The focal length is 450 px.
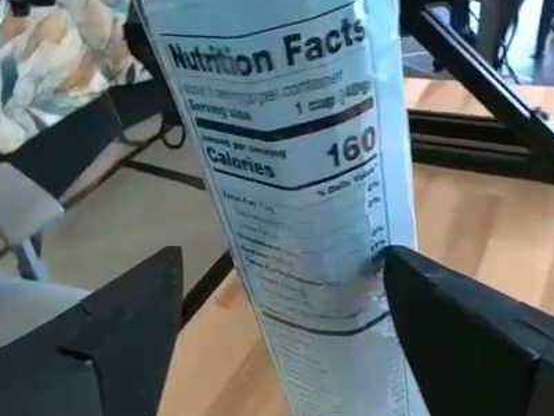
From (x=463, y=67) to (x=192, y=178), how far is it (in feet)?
5.815

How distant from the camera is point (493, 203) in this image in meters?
0.411

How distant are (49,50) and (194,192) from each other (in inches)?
37.42

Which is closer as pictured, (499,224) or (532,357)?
(532,357)

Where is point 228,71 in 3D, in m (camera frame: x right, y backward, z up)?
(-0.010, -0.090, 0.028)

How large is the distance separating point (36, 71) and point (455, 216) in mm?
2057

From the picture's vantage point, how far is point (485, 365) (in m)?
0.072

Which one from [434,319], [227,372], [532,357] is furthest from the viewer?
[227,372]

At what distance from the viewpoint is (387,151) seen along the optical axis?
105mm

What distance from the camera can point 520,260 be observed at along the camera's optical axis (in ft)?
1.171

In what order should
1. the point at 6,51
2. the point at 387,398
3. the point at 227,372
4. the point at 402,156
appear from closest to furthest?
the point at 402,156 → the point at 387,398 → the point at 227,372 → the point at 6,51

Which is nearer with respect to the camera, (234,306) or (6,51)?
(234,306)

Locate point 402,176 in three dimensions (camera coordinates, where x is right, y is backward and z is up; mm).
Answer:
(31, -112, 8)

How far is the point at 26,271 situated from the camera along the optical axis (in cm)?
79.3

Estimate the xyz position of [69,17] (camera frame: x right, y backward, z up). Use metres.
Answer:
(-1.044, -2.165, 0.960)

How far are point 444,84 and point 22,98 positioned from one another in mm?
1860

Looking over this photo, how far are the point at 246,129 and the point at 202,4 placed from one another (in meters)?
0.026

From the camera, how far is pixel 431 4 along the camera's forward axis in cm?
37.3

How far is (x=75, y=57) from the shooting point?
2.147 metres

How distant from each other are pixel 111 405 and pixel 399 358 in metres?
0.098

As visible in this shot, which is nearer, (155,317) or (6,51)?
(155,317)

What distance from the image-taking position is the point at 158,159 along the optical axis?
2.293m

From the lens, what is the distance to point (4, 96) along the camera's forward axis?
1.795m
